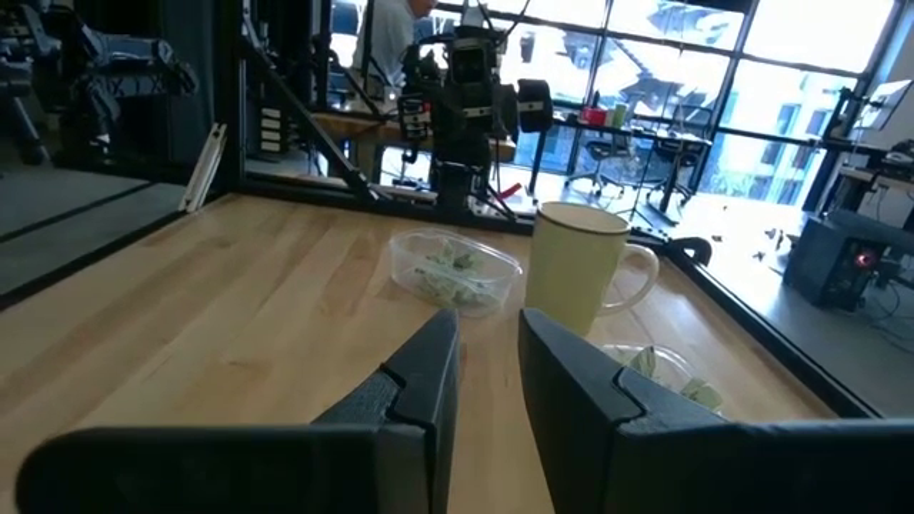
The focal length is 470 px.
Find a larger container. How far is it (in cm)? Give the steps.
Position in the image: (452, 270)
Edges: (389, 246), (509, 293)
Size in pixels = sqrt((509 - 389)^2 + (293 - 246)^2) = 129 px
Real size: about 14.2 cm
Distance = focal length * real size / size in pixels = 470 * 14.2 / 129 = 51.7 cm
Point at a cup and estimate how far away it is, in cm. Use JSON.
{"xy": [579, 250], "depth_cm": 43.5}
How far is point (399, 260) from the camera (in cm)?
51.9
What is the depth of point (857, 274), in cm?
292.1
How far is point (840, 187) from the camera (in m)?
3.382
